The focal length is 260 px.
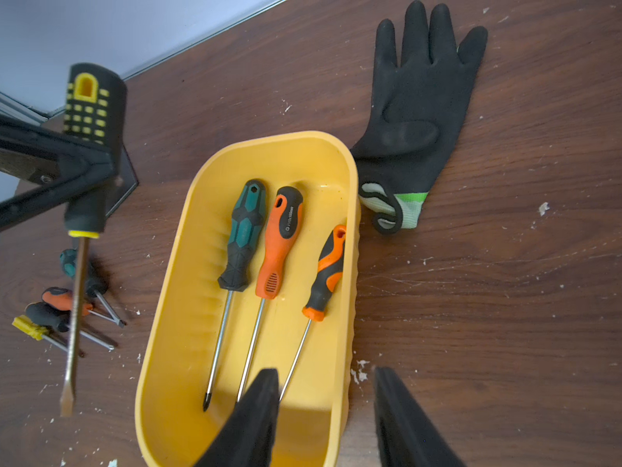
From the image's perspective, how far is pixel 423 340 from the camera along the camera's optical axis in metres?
0.200

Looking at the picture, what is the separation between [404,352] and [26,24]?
75.6cm

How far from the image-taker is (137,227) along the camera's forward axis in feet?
1.262

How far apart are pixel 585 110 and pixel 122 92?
0.342 meters

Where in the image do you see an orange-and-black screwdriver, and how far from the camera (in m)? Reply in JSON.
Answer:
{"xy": [327, 271], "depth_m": 0.221}

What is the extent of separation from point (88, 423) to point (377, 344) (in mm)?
352

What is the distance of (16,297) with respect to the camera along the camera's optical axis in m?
0.458

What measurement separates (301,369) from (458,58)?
30.4 cm

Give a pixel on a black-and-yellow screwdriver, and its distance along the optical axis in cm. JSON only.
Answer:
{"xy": [93, 105], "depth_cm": 15.6}

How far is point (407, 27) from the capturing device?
0.274m

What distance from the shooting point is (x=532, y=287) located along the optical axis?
0.185m

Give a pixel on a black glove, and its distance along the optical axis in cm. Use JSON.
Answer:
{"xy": [418, 113], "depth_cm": 24.7}

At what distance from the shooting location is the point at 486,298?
0.633 feet

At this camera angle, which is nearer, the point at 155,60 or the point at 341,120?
the point at 341,120

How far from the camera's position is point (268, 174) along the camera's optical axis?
26.9 cm

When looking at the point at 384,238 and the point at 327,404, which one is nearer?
the point at 327,404

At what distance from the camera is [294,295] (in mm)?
249

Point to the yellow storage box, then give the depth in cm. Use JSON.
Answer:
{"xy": [179, 283], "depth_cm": 23.8}

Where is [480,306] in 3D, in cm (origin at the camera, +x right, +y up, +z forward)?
(12.7, -5.1, 19.3)

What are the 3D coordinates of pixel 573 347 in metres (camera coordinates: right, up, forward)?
(0.172, -0.070, 0.167)
